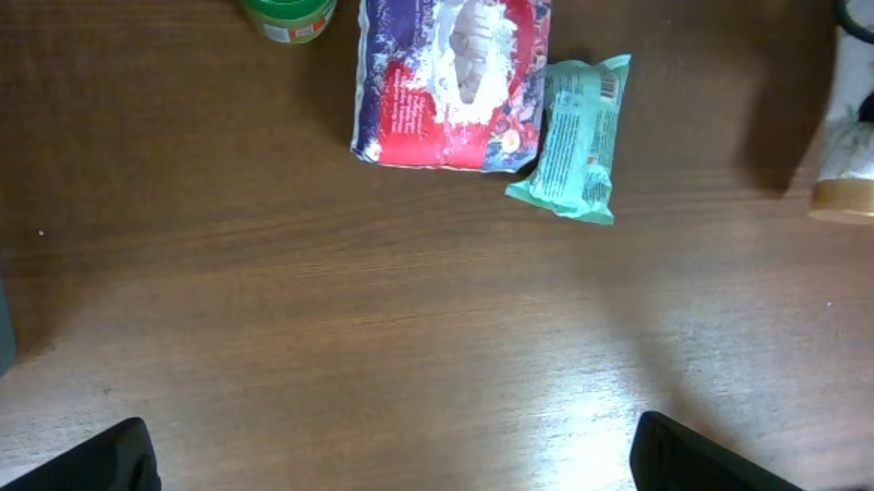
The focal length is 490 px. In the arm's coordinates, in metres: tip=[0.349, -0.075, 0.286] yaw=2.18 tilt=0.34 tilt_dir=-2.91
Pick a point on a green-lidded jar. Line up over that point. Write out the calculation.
Green-lidded jar: at (291, 21)
Where the gripper would land: (348, 261)
Error right in the image: about -0.036 m
Error up in the image: about 0.156 m
Image right, in the arm's axes = (cos(yaw), sin(yaw)) = (cos(2.18), sin(2.18)) = (-0.572, 0.820)
Image up, in the arm's axes = (-sin(yaw), cos(yaw)) = (-0.820, -0.572)
Move = error right * image right + error up * image up = -0.036 * (-0.572, 0.820) + 0.156 * (-0.820, -0.572) = (-0.107, -0.119) m
New position = tip + move = (0.349, -0.075) + (-0.107, -0.119) = (0.242, -0.194) m
Length of the move = sqrt((-0.107)^2 + (-0.119)^2) = 0.160 m
Lined up before moving (within 0.02 m)? 0.160 >= 0.02, so no
